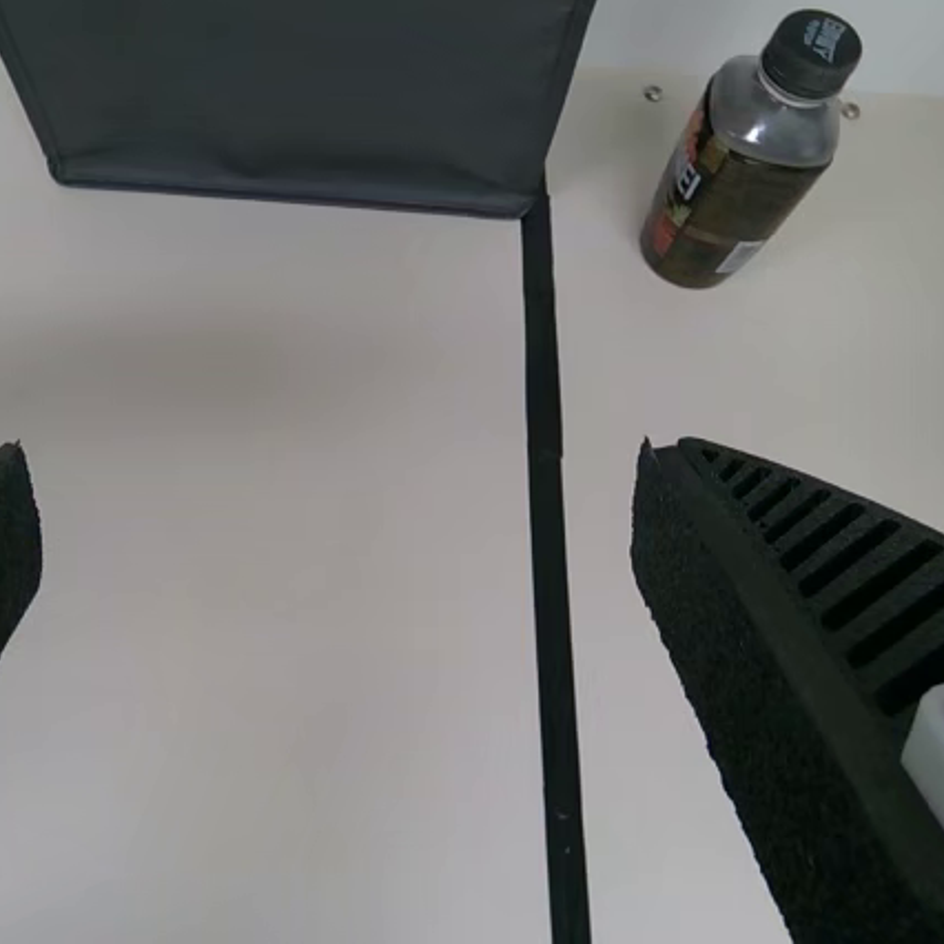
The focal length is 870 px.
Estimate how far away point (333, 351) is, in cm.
49.3
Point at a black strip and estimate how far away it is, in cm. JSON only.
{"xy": [537, 240], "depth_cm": 53.7}
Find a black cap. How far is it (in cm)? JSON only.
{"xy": [812, 52], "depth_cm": 39.5}
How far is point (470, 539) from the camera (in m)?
0.451
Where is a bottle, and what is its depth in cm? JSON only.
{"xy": [763, 129], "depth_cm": 42.3}
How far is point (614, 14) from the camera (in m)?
0.574
